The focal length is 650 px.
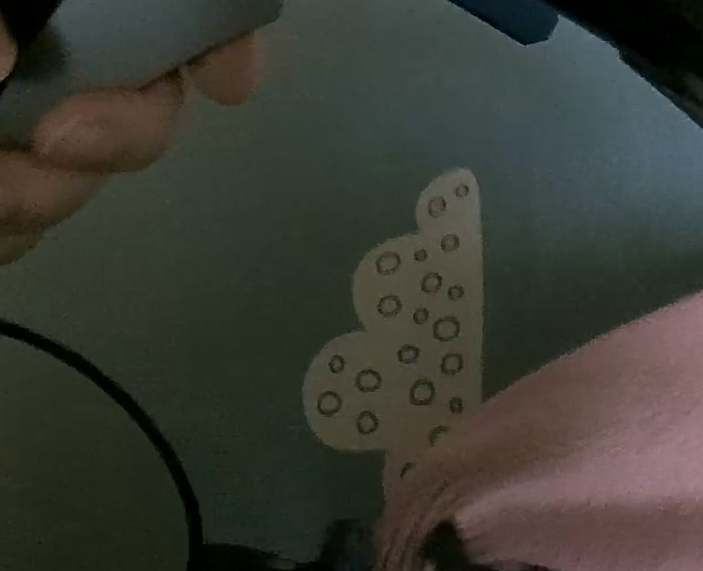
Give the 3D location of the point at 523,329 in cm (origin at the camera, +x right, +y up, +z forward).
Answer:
(5.4, -1.3, 19.8)

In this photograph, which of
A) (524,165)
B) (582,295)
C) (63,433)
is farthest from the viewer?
(63,433)

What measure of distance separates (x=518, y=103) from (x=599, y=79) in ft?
0.110

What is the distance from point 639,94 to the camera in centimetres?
21.6

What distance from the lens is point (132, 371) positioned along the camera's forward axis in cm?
28.2

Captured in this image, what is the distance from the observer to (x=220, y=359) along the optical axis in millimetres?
258

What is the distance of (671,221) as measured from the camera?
188mm

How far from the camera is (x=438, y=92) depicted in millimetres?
269

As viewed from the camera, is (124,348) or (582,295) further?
(124,348)

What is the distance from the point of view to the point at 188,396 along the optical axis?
0.258 m

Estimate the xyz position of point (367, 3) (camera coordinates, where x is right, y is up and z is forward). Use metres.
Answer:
(0.006, 0.158, 0.337)

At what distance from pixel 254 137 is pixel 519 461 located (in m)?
0.233

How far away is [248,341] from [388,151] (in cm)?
9.6

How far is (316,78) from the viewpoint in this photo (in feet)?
1.055

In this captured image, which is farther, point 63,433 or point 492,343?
point 63,433

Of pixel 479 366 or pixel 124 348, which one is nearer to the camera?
pixel 479 366

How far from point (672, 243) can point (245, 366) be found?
16.2cm

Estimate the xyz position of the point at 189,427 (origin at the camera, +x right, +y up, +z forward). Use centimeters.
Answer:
(-6.6, -5.5, 25.0)

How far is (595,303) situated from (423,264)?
0.065 m

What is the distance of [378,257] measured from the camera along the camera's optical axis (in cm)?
24.2

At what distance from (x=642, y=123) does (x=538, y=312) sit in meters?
0.082

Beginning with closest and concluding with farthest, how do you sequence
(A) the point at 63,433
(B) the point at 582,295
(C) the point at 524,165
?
(B) the point at 582,295 → (C) the point at 524,165 → (A) the point at 63,433

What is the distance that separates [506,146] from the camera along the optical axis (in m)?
0.235
